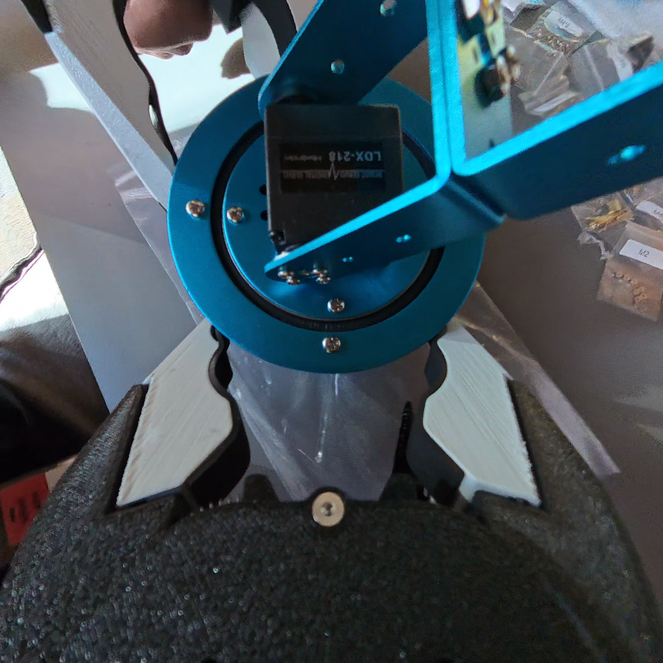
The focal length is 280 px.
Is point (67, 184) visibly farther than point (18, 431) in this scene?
No

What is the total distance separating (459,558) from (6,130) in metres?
0.35

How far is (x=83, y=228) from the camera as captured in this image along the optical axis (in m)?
0.19

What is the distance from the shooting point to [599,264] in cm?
19.0

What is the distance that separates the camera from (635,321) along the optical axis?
18.4cm

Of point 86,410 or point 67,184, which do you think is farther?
point 86,410

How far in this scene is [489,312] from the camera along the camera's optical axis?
7.21 inches

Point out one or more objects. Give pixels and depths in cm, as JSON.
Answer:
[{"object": "black servo", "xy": [332, 172], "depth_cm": 8.3}]

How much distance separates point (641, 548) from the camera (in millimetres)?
160

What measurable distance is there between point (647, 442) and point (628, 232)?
0.14 meters

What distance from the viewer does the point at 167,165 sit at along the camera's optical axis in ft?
0.35

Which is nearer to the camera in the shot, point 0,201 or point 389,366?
point 389,366

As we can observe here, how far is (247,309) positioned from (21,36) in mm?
325

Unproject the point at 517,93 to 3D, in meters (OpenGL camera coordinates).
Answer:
(0.142, 0.182, -0.212)

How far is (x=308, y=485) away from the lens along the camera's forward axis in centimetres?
16.4

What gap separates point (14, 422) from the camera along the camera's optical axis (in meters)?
0.30

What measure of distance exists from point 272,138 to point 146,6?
120 millimetres

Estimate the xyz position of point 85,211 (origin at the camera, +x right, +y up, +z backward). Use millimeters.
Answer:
(-170, 83, -192)
